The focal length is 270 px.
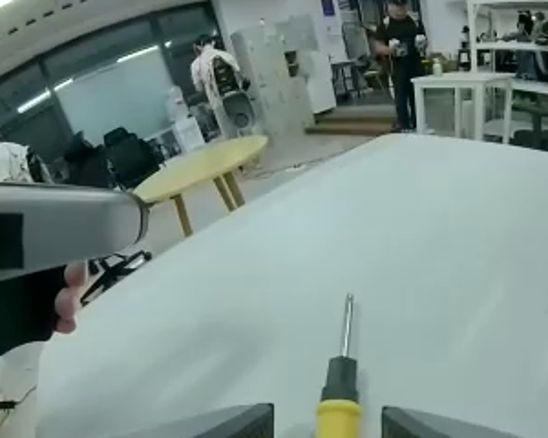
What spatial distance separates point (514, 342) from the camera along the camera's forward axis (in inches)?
3.99

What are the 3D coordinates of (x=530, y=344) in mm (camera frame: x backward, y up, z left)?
(-96, -61, -134)

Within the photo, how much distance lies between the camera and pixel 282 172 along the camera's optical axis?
3241mm

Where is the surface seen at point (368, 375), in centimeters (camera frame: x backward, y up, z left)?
(-12.2, -8.1, -4.7)

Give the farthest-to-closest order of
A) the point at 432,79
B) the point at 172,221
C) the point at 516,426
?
the point at 172,221 → the point at 432,79 → the point at 516,426

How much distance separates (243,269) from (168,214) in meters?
3.222

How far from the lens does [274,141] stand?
4475mm

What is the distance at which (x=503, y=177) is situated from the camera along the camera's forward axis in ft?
0.795

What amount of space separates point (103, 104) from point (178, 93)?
3.835 ft

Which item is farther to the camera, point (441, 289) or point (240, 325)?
point (240, 325)

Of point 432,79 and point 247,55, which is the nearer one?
point 432,79

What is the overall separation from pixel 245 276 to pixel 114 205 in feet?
0.463

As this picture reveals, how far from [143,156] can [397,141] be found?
4.010m

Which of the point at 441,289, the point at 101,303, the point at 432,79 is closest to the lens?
the point at 441,289

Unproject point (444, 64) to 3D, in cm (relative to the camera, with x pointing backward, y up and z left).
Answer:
(-556.4, 387.3, -379.8)

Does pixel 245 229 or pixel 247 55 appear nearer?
pixel 245 229

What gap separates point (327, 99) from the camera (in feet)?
15.760

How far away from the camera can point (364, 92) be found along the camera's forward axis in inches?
215.76

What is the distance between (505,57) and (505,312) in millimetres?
5570

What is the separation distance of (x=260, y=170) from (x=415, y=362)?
3.513 metres

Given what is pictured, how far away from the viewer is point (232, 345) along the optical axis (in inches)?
6.79

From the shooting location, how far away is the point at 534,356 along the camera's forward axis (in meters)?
0.089

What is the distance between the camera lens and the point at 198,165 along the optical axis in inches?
45.94
